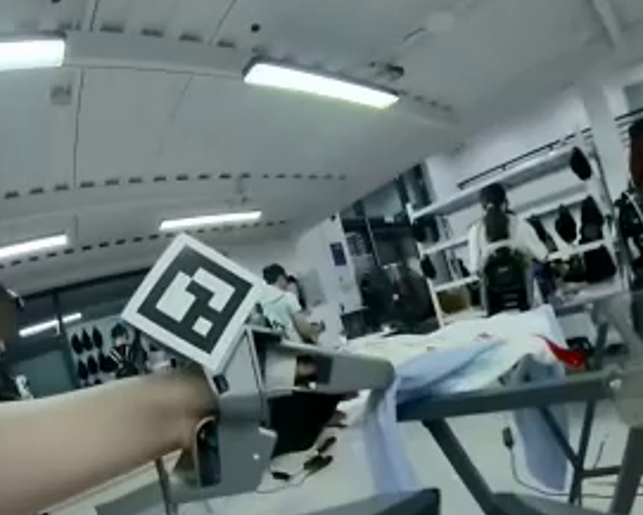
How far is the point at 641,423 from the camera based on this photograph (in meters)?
0.185

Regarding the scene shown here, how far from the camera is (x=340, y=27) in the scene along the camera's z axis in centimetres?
241.1

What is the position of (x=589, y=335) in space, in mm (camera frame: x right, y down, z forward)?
(1547, 437, 1661)

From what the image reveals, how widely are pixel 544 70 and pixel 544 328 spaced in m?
3.548

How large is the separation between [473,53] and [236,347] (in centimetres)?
339.4

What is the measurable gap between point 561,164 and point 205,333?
3.315 meters

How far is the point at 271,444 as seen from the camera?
235mm

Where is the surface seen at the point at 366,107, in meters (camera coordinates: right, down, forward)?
(0.367, -1.471, 3.533)

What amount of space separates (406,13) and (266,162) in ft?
7.742

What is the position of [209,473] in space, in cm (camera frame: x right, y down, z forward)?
(-8.3, 13.6, 22.5)

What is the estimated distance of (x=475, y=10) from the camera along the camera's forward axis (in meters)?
2.259

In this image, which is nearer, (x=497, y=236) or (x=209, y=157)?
(x=497, y=236)

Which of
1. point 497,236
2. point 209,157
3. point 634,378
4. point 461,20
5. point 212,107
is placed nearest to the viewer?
point 634,378

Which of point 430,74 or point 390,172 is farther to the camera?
point 390,172

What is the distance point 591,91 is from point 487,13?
1.292 meters

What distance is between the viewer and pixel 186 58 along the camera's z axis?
2.236 meters

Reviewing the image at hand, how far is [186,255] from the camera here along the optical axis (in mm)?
246

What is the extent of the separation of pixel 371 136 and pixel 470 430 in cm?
332.8

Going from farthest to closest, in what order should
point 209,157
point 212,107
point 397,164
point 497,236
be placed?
point 397,164 → point 209,157 → point 212,107 → point 497,236

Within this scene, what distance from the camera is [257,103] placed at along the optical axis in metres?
3.145

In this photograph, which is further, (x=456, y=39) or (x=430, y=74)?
(x=430, y=74)

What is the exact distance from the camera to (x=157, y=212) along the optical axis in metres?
4.783

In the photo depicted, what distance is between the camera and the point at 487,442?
184.6 cm
